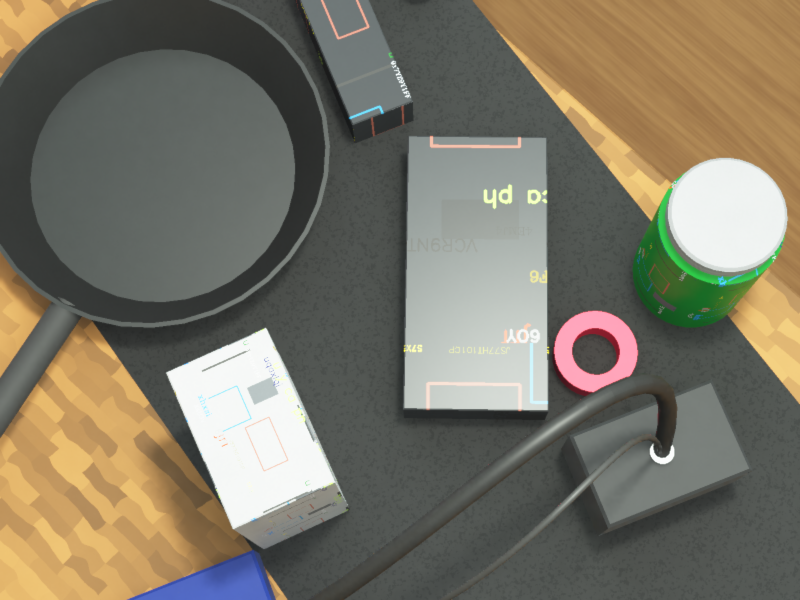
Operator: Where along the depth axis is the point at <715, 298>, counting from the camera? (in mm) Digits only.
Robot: 931
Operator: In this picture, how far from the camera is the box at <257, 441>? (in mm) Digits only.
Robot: 846
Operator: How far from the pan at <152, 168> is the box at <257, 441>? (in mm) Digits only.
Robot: 282
